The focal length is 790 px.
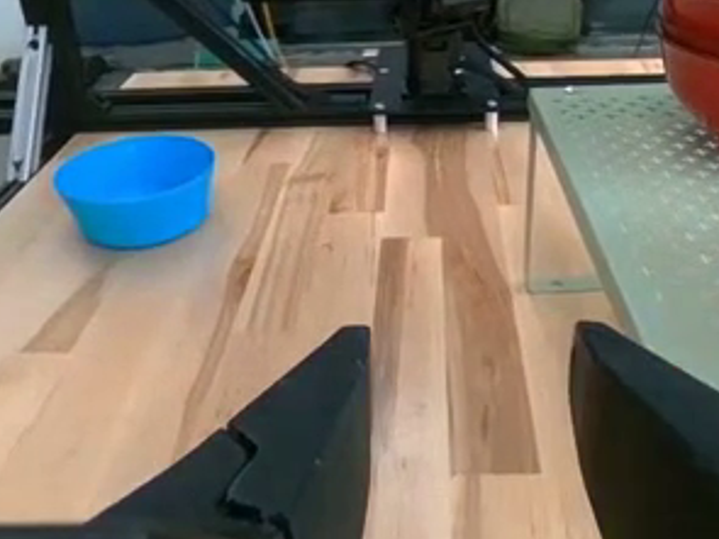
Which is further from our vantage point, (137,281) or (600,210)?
(137,281)

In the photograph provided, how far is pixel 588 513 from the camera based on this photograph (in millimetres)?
362

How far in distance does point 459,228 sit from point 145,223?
0.230m

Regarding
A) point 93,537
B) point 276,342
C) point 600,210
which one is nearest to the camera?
point 93,537

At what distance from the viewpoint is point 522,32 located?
3417mm

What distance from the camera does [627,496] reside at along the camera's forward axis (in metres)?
0.084

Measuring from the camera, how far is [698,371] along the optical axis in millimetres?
232

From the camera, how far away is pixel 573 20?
11.112 ft

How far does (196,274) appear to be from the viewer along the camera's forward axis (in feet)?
1.834

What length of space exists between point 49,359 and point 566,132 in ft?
1.074

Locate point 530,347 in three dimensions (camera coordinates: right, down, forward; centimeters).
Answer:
(10.2, 4.6, 46.6)

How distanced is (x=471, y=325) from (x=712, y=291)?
9.06 inches

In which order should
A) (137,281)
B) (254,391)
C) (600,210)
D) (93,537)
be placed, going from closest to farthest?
(93,537) < (600,210) < (254,391) < (137,281)

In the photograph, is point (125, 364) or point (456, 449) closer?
point (456, 449)

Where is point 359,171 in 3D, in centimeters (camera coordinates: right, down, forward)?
(0.1, -8.5, 68.4)

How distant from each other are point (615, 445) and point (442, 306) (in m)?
0.424

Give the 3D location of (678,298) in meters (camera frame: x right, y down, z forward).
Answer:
(0.109, 0.010, 0.264)

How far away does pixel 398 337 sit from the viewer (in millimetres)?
482

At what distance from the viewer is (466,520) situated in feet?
1.193

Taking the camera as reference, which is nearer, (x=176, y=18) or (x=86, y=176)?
(x=86, y=176)

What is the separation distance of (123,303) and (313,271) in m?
0.127

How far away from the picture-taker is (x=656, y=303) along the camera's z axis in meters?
0.262
